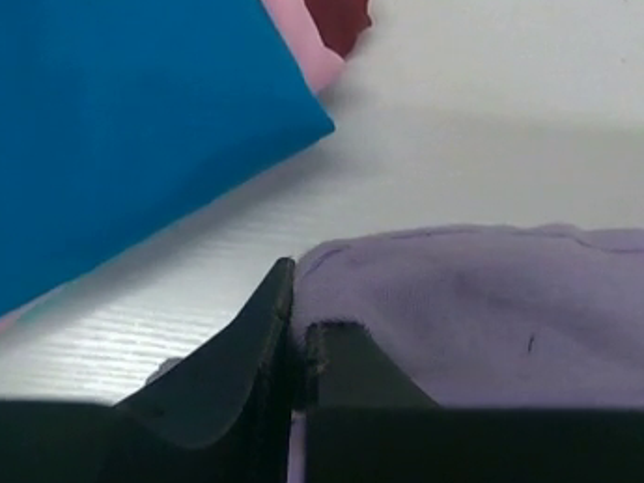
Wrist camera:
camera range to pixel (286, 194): 0.381 m
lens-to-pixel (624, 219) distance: 0.386 m
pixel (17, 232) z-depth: 0.298 m
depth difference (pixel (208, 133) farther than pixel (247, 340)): 0.206 m
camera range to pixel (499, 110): 0.394 m
